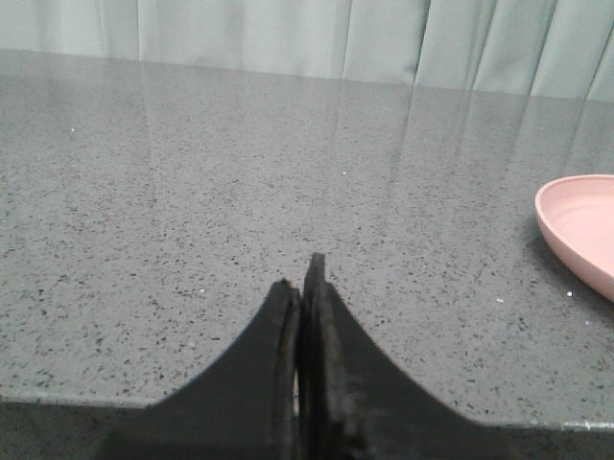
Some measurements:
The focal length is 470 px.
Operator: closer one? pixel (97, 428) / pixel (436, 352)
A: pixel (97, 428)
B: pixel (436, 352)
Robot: A
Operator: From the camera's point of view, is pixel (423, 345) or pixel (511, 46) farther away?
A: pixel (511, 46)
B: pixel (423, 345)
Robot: A
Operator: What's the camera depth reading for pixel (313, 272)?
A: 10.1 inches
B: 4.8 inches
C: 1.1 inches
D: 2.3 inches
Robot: B
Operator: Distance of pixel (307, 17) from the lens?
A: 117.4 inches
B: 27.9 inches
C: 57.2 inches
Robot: B
